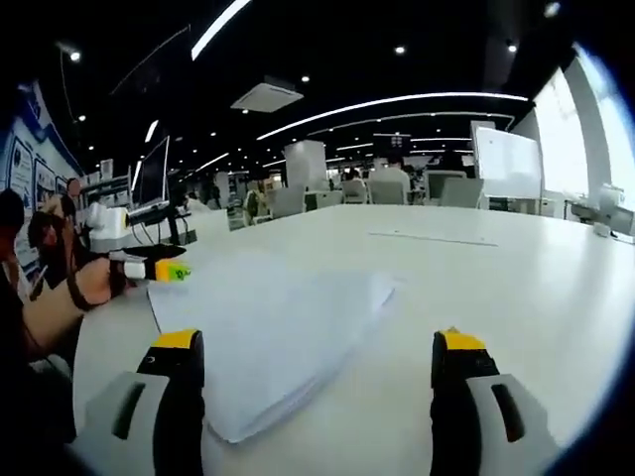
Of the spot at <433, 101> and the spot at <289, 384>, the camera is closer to the spot at <289, 384>.
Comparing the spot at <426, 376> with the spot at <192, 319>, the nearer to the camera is the spot at <426, 376>.
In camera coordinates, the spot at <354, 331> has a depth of 0.165 meters.
